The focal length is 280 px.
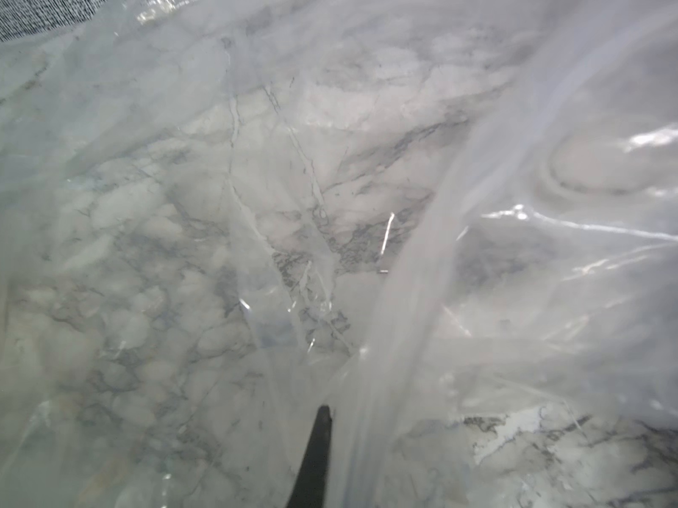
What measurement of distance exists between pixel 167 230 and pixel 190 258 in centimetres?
3.0

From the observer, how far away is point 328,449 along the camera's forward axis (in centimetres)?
7.2

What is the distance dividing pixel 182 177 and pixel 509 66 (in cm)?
24.0

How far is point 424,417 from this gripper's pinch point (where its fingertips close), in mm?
60

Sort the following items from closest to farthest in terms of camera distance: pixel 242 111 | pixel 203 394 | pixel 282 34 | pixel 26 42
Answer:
pixel 203 394, pixel 242 111, pixel 282 34, pixel 26 42

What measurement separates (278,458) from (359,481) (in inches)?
3.33

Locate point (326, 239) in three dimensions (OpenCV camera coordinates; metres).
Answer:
(-0.008, -0.008, 0.169)

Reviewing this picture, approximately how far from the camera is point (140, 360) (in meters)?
0.16

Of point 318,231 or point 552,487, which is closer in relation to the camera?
point 552,487

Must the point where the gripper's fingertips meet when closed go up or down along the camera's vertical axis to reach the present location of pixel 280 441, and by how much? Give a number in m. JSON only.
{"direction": "down", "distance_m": 0.032}

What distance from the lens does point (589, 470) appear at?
0.12 m

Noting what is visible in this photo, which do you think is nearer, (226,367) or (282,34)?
(226,367)

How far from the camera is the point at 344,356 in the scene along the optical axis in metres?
0.14

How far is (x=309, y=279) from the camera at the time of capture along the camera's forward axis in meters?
0.16

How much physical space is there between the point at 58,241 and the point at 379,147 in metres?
0.24

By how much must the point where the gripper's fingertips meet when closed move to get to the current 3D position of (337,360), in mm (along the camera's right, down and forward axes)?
(4, -1, 48)

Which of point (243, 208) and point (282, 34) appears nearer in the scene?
point (243, 208)

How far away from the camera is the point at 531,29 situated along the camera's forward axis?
21.0 cm

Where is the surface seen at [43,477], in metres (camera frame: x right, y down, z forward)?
(-0.159, 0.112, 0.142)

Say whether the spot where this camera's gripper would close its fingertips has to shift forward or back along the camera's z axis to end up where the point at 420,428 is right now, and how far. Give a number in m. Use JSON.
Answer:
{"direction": "forward", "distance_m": 0.036}

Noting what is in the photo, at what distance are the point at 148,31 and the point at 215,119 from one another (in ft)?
0.52

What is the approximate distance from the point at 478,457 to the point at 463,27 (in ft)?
0.86

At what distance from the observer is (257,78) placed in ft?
0.76

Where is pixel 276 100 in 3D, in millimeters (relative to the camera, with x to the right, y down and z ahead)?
(-49, -111, 218)

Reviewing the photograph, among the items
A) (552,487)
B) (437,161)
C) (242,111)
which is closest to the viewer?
(552,487)

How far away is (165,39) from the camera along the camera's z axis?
0.885 feet

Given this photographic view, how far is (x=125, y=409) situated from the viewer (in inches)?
5.91
